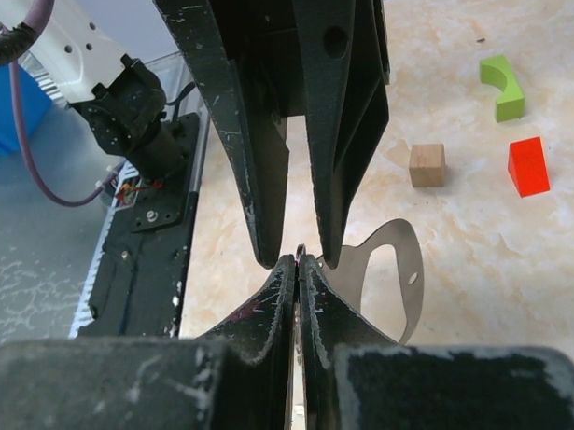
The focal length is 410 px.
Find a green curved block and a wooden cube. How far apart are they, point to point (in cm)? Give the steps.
Green curved block: pixel (497, 76), depth ~ 42.7 cm
Wooden cube: pixel (427, 159), depth ~ 37.6 cm
Offset in the image plane ~ 13.2 cm
Depth offset = 42.7 - 37.6 = 5.1 cm
Straight-line distance = sqrt(offset in the image plane**2 + depth offset**2) = sqrt(13.2**2 + 5.1**2) = 14.2 cm
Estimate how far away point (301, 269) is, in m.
0.127
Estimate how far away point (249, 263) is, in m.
0.409
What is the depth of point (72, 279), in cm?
47.1
